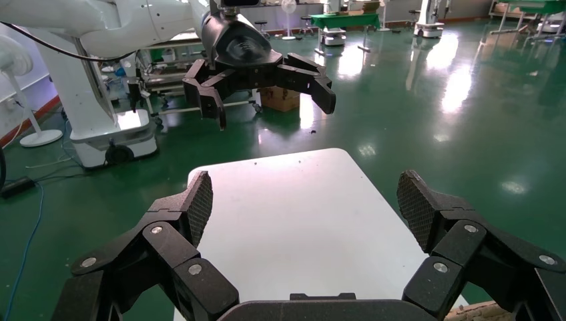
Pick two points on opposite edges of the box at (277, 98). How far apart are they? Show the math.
Physical size ~ 43.4 cm
Endpoints: (260, 94), (299, 104)
Size in pixels = sqrt((299 - 260)**2 + (104 - 94)**2) = 40 px
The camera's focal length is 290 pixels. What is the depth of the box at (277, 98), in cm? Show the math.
Distance = focal length * physical size / size in pixels = 290 * 43.4 / 40 = 314.6 cm
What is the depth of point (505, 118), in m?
2.71
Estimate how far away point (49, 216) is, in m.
1.75
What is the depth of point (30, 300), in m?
1.29
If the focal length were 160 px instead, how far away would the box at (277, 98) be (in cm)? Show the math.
Distance = focal length * physical size / size in pixels = 160 * 43.4 / 40 = 173.6 cm
